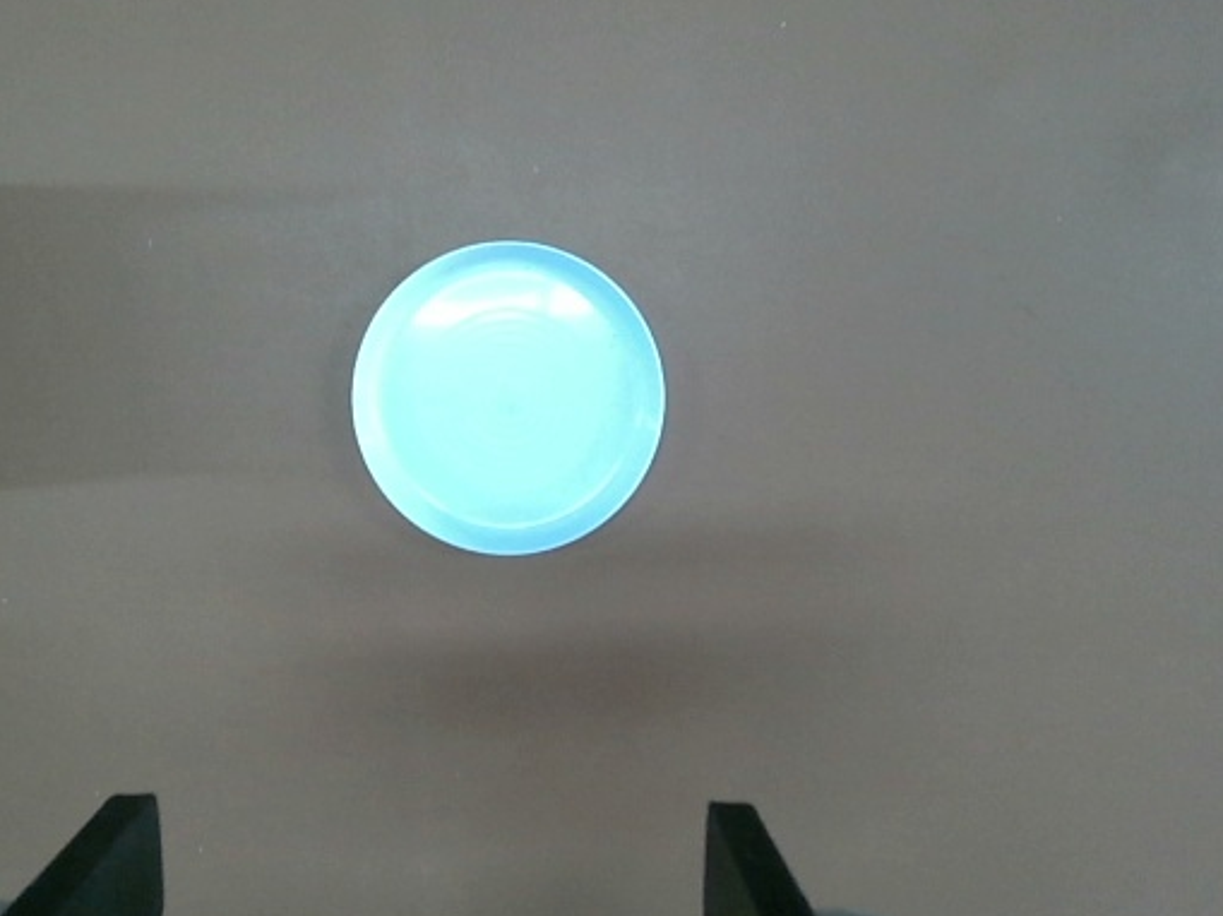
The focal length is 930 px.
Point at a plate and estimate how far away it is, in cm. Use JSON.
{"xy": [510, 369], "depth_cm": 56.1}
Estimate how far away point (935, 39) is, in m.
0.53
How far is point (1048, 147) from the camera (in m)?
0.54
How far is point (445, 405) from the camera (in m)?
0.56
